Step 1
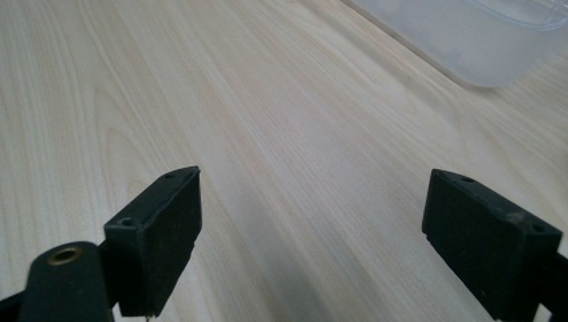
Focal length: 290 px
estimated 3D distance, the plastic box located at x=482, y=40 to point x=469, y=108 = 4.0 cm.
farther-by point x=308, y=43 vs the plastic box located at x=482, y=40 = 6.1 cm.
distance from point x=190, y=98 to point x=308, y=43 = 9.6 cm.
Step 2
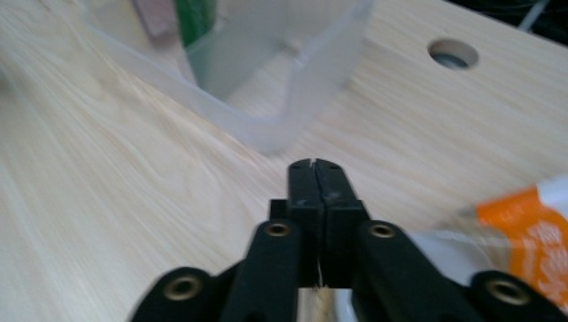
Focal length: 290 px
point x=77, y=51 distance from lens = 31.3 cm.
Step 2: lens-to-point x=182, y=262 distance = 18.7 cm.
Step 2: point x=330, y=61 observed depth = 21.0 cm.
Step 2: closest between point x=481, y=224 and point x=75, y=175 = Point x=481, y=224.
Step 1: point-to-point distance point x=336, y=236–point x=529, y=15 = 23.7 cm.
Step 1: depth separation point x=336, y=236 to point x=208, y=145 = 3.1 cm.
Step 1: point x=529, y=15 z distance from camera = 22.4 cm.
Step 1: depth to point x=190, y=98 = 19.2 cm.
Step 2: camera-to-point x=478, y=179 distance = 21.6 cm.
